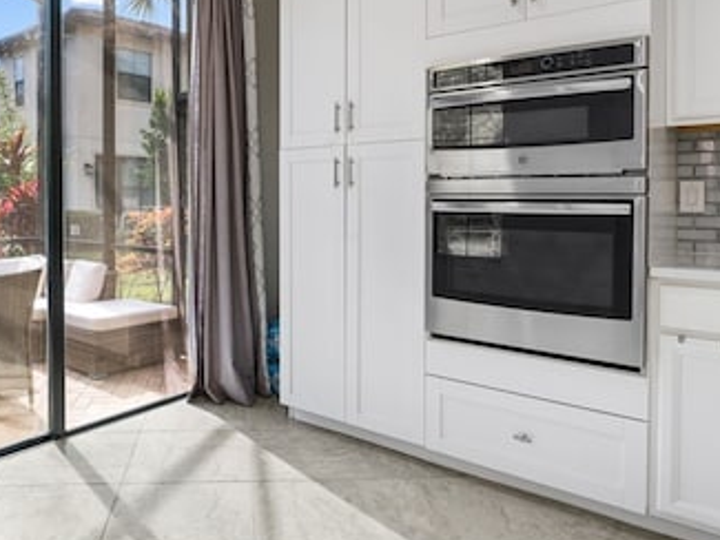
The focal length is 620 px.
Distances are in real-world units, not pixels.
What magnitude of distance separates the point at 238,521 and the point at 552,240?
1.45m

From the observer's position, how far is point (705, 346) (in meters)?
2.11

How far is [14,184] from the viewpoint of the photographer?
2.44 m

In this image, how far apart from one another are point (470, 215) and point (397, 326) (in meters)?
0.57

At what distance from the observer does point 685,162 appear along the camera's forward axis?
8.30 ft

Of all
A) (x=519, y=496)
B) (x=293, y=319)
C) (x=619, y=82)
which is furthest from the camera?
(x=293, y=319)

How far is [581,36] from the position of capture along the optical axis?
7.03 ft

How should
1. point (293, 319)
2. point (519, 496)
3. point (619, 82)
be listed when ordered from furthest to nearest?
point (293, 319) > point (519, 496) > point (619, 82)

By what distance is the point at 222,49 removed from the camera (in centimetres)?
311

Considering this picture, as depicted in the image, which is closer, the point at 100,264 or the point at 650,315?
the point at 650,315

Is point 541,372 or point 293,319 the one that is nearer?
point 541,372

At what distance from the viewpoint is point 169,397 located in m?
3.29

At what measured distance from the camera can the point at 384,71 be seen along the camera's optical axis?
8.42 feet

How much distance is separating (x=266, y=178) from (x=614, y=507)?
7.76 feet

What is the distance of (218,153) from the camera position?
3116mm

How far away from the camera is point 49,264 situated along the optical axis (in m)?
2.61

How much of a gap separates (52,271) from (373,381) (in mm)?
1503

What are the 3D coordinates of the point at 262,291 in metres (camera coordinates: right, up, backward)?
(-0.57, -0.11, -3.49)

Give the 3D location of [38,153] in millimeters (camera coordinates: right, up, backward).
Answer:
(-1425, 511, -2516)

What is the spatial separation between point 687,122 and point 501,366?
1.06 meters

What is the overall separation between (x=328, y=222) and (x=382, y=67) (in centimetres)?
72

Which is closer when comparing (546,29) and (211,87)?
(546,29)

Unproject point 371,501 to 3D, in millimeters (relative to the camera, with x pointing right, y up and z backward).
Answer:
(18, -824, -2396)
